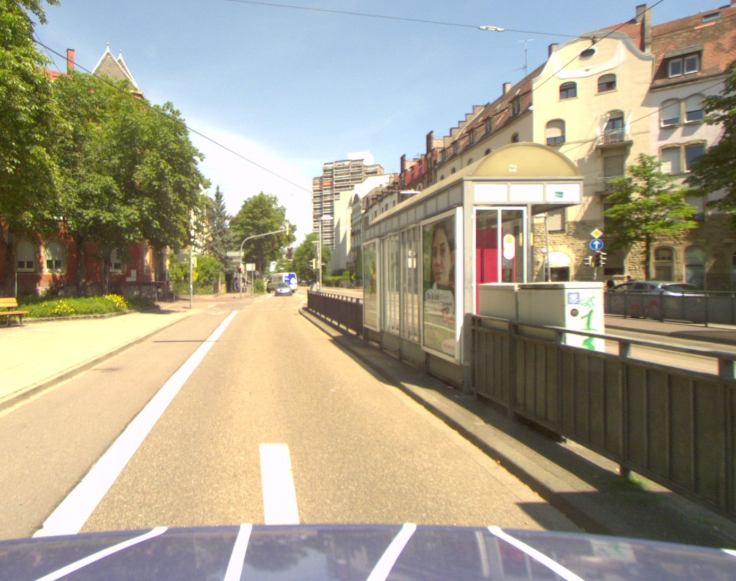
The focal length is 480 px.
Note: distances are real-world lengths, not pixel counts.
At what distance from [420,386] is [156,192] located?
1690cm

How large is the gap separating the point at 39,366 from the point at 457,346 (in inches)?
287

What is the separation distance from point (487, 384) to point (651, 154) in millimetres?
41049

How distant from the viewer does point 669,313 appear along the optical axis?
1699cm

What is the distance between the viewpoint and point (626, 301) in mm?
18542

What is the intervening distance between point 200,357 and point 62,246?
29.7 metres

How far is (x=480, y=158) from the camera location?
2071 inches

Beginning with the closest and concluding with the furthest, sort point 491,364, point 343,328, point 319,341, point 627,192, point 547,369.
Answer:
point 547,369 < point 491,364 < point 319,341 < point 343,328 < point 627,192

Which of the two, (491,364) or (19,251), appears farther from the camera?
(19,251)

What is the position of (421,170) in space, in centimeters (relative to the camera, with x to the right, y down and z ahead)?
(650, -1664, 7028)

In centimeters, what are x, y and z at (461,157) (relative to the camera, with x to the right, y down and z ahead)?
(928, -1450, 5668)

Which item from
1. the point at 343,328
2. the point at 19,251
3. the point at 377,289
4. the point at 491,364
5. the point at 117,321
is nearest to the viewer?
the point at 491,364

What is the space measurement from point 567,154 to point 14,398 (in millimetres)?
43464

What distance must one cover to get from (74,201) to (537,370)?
18215 mm

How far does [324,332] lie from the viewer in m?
14.3

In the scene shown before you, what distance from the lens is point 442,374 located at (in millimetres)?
6747

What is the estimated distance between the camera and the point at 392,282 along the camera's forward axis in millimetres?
9075

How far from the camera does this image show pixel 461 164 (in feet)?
186

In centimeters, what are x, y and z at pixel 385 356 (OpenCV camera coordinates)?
(22, 128, 981)

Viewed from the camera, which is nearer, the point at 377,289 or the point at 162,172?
the point at 377,289

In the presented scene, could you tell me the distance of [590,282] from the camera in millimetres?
42391

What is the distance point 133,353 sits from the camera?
10.6m
